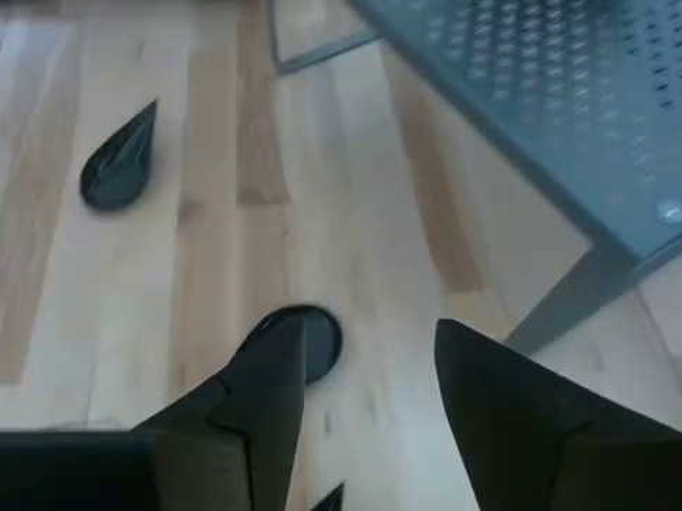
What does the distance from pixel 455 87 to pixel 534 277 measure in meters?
0.160

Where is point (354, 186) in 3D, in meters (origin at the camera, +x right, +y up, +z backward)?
(0.010, 0.052, -0.348)

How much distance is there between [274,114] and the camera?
387 mm

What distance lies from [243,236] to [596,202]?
0.222m

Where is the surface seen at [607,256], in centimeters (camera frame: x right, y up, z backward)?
(10.0, 0.0, -17.5)

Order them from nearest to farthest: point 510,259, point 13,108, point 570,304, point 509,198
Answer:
point 570,304 < point 510,259 < point 509,198 < point 13,108

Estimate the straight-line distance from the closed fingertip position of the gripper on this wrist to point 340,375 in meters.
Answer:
0.175

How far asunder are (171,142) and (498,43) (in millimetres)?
258

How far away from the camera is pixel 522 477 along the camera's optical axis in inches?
2.73

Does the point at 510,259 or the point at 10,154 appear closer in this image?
the point at 510,259

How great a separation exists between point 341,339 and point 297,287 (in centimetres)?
4.9

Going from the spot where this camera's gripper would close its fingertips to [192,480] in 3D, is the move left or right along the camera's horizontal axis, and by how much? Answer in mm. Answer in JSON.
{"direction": "left", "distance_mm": 21}

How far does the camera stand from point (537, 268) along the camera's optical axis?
31.5 centimetres

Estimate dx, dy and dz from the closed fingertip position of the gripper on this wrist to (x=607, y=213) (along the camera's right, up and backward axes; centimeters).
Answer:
(9.1, 3.5, -6.2)

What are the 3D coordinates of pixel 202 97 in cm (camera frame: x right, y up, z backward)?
(-12.0, 13.7, -39.6)

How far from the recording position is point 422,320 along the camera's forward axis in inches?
11.61

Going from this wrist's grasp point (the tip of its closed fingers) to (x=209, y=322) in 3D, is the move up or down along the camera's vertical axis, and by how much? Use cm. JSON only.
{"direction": "down", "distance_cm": 2.4}

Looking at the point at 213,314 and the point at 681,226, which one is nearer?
the point at 681,226

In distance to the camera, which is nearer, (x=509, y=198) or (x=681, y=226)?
(x=681, y=226)

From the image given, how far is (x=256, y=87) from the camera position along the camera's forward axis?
1.322 ft

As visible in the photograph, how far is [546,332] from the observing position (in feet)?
0.782

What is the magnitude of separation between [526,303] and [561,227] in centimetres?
7.0

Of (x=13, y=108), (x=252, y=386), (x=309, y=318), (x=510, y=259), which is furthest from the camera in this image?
(x=13, y=108)

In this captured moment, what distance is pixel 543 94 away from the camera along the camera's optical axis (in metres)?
0.204

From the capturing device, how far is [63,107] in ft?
1.274

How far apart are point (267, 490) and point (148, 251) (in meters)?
0.278

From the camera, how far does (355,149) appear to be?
368mm
